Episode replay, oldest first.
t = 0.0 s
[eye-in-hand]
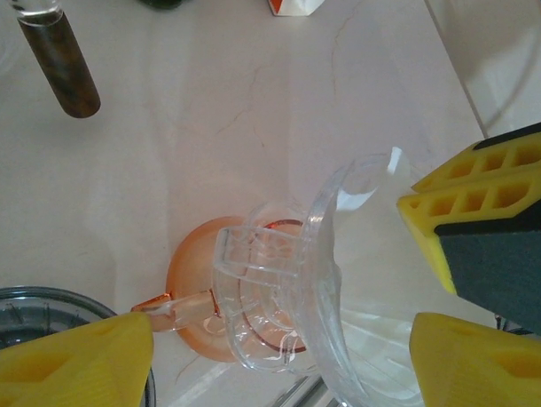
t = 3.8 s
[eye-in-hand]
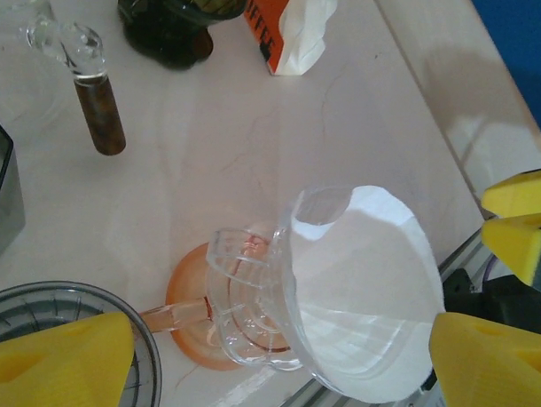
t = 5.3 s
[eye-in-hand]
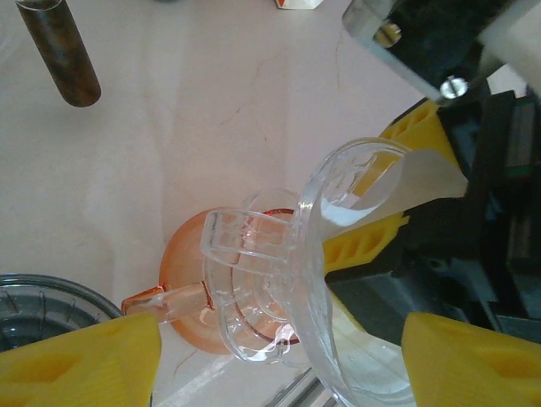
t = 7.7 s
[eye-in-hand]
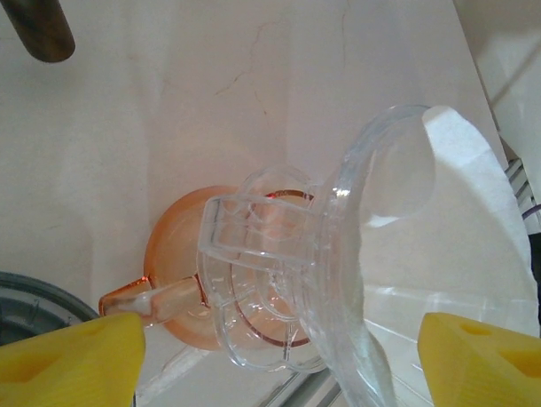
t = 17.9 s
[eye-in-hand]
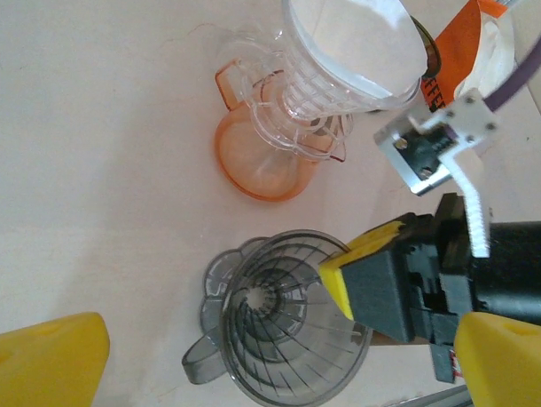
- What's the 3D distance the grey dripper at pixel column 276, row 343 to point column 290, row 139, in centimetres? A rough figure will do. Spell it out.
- fifteen centimetres
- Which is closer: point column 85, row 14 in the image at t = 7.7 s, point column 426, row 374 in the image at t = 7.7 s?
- point column 426, row 374 in the image at t = 7.7 s
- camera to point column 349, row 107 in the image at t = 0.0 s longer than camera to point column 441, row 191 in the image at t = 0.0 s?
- yes
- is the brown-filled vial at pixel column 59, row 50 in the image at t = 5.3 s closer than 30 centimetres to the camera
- yes
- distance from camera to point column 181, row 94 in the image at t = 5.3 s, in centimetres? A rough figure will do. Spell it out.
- twenty-eight centimetres
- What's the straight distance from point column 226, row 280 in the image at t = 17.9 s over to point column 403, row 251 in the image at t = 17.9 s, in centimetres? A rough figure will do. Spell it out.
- sixteen centimetres
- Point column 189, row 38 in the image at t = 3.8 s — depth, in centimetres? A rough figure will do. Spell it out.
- thirty-six centimetres
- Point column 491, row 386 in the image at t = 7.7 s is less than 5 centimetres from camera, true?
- no
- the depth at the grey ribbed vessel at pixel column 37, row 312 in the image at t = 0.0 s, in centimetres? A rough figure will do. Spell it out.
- fifteen centimetres
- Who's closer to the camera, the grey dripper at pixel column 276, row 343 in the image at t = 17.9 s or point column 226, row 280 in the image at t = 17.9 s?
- the grey dripper at pixel column 276, row 343 in the image at t = 17.9 s
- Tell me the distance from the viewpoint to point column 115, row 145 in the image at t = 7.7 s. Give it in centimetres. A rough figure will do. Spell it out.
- twenty-two centimetres
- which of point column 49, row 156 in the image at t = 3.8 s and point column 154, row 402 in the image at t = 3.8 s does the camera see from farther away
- point column 49, row 156 in the image at t = 3.8 s
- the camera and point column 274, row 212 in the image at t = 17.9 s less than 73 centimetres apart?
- yes
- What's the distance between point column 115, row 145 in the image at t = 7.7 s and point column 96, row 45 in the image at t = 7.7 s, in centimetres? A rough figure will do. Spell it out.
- six centimetres
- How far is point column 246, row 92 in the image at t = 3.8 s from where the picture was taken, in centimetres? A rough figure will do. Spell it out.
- forty centimetres
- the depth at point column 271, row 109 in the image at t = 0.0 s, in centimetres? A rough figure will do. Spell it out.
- thirty-three centimetres
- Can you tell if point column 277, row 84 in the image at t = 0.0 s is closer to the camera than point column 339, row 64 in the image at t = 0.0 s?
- yes
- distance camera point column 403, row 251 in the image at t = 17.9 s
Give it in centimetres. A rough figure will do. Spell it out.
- eighteen centimetres
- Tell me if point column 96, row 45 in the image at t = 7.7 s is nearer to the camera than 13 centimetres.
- no
